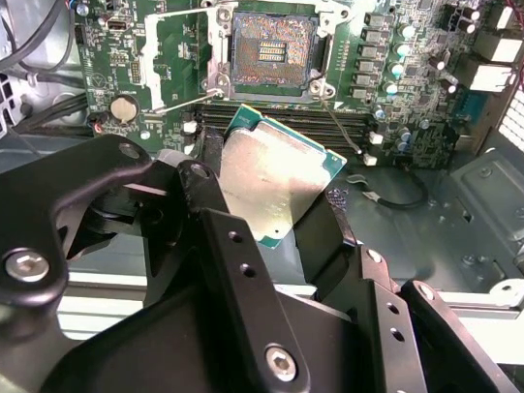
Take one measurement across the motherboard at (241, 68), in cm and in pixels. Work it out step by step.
Physical size ≈ 30.6 cm
Endpoints: (82, 68), (515, 68)
Size in the image = 515 − 82 = 433 px
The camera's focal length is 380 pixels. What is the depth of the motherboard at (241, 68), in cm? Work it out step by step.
Distance from the camera = focal length × physical size ÷ size in the image = 380 × 30.6 ÷ 433 = 26.9 cm
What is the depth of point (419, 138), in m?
0.317
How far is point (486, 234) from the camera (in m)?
0.235
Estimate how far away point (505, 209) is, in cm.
23.2
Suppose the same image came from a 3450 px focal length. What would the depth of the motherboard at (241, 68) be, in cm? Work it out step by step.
Distance from the camera = focal length × physical size ÷ size in the image = 3450 × 30.6 ÷ 433 = 243.8 cm
